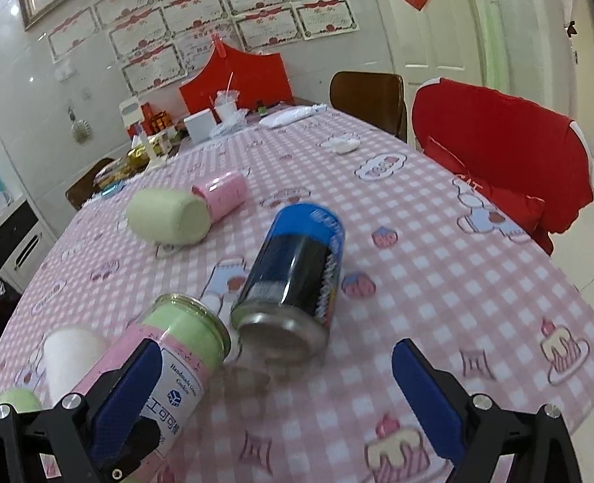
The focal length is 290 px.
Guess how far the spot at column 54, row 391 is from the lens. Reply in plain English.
Relative to the camera, the spot at column 54, row 391 sits at a depth of 14.1 centimeters.
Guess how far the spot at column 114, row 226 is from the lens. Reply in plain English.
Relative to the camera, the spot at column 114, row 226 sits at a depth of 49.8 centimeters.
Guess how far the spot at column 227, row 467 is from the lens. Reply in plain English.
Relative to the camera, the spot at column 227, row 467 sits at a depth of 13.9 centimeters.
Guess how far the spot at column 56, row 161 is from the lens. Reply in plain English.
Relative to the camera, the spot at column 56, row 161 sits at a depth of 105.9 centimeters.
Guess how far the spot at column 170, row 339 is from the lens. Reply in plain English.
Relative to the camera, the spot at column 170, row 339 sits at a depth of 14.8 centimeters.
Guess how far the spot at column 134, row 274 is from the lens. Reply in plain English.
Relative to the camera, the spot at column 134, row 274 sits at a depth of 34.5 centimeters.
